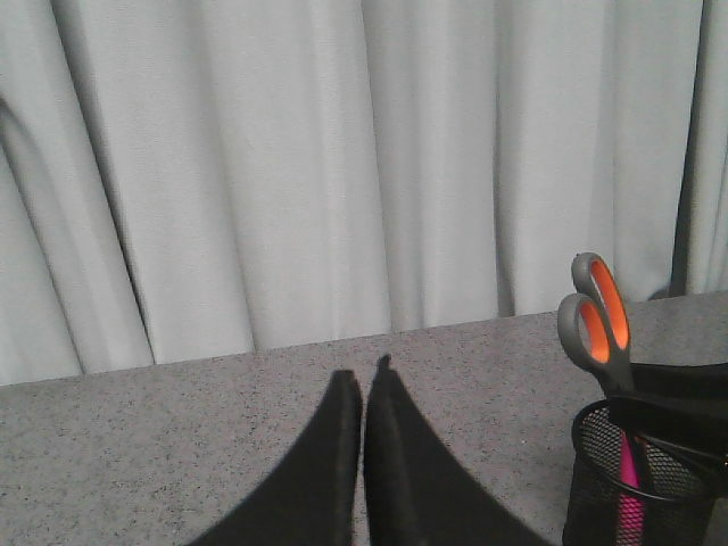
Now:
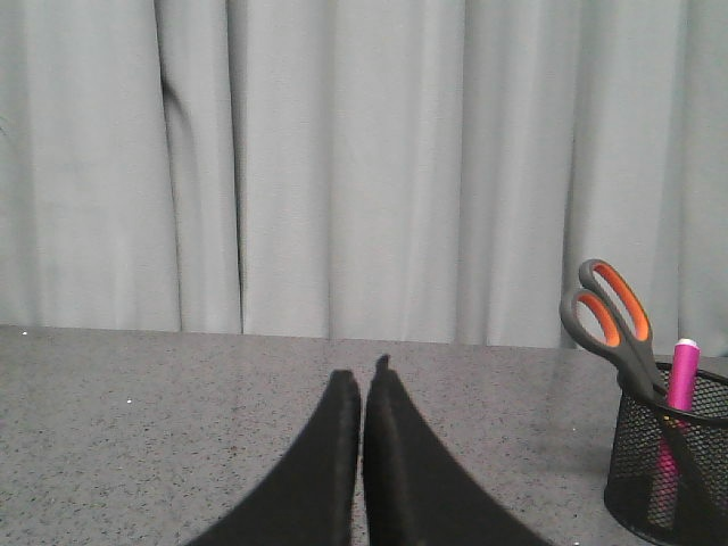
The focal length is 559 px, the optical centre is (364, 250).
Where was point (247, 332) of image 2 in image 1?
[160, 360]
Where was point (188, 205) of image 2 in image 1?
[56, 235]
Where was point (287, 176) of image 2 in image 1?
[171, 188]
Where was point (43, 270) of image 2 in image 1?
out of view
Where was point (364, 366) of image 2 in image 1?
[296, 389]
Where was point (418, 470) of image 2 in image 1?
on the gripper
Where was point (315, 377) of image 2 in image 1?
[243, 417]
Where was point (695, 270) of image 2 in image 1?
[629, 215]
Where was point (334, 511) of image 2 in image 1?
on the gripper
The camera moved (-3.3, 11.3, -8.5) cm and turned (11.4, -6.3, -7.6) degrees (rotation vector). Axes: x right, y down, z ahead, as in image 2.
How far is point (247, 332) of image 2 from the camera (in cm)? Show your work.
In image 1: (160, 360)
Lens distortion: small
Corrected for the turn = (160, 360) rotated by (-11.4, 6.3, 7.6) degrees = (198, 450)
Disparity in y = 450 - 332 = 118 px
Pixels from centre = 450 - 250 = 200 px
Depth = (focal length * move down - pixels from centre * move ahead) / disparity = (559 * 11.3 - 200 * (-8.5)) / 118 = (6316.7 - (-1700)) / 118 = 8016.7 / 118 = 67.9 cm
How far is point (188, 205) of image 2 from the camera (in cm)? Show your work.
In image 1: (56, 235)
Lens distortion: small
Corrected for the turn = (56, 235) rotated by (-11.4, 6.3, 7.6) degrees = (127, 310)
Disparity in y = 310 - 205 = 105 px
Pixels from centre = 310 - 250 = 60 px
Depth = (focal length * move down - pixels from centre * move ahead) / disparity = (559 * 11.3 - 60 * (-8.5)) / 105 = (6316.7 - (-510)) / 105 = 6826.7 / 105 = 65.0 cm
